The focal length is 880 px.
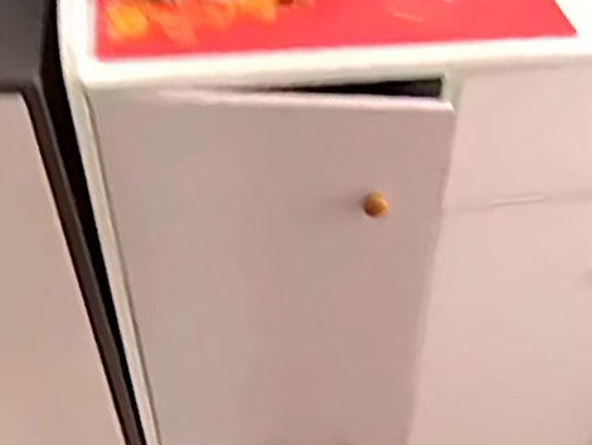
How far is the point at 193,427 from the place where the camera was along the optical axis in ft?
3.731

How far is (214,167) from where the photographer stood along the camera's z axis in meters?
1.032

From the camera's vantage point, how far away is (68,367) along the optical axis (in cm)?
117.0

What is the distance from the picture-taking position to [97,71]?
2.421 feet

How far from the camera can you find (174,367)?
112.1cm

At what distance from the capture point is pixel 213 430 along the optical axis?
1128 mm

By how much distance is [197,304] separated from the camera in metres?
1.084

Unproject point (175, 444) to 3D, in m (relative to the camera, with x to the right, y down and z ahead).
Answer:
(-0.154, 0.290, 1.158)

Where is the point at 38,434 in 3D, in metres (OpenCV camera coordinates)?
(-0.344, 0.288, 1.225)

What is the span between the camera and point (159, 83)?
0.756 m

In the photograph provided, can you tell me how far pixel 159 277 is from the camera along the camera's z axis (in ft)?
3.593

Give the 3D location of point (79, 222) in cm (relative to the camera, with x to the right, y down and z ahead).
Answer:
(-19.3, 0.1, 83.1)
